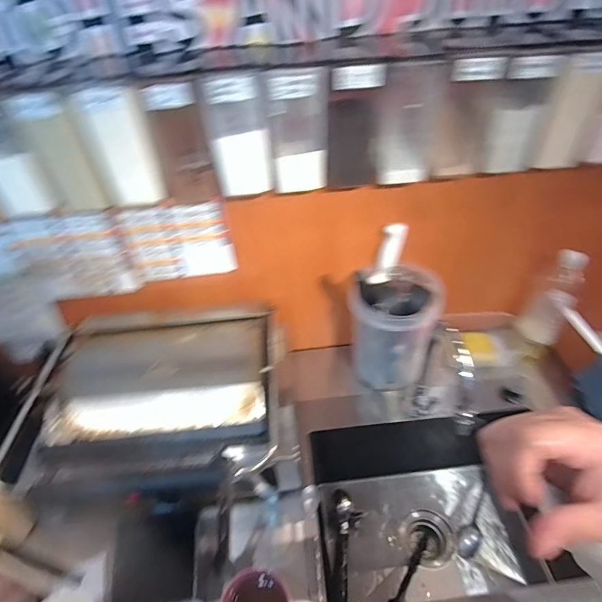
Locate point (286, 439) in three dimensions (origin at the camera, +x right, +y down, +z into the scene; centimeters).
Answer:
(-2.5, 24.1, 68.5)

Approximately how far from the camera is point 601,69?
0.578m

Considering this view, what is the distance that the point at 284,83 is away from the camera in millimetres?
567

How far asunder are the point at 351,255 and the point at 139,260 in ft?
1.306

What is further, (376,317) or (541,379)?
(541,379)

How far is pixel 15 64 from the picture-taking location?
2.114 feet

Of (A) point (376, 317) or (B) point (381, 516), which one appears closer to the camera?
(A) point (376, 317)

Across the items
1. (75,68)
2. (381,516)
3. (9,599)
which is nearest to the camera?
(9,599)

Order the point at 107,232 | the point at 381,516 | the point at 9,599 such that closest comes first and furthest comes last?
the point at 9,599
the point at 107,232
the point at 381,516

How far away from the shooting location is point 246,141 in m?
0.619

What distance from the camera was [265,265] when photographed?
2.636ft

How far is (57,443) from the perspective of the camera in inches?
24.18

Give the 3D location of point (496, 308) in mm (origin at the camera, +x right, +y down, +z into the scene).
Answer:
(447, 20, 916)

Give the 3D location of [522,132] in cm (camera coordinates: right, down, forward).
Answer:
(34.8, -26.2, 64.9)

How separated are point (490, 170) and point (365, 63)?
0.281 m

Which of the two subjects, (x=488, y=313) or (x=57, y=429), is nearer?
(x=57, y=429)

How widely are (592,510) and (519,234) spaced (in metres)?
0.699

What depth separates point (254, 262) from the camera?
31.36 inches

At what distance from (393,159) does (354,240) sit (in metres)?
0.161

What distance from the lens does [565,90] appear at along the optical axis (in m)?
0.603

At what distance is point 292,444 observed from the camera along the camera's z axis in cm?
68.0

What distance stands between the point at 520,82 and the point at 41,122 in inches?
26.06

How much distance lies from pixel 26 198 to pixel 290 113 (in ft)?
1.412
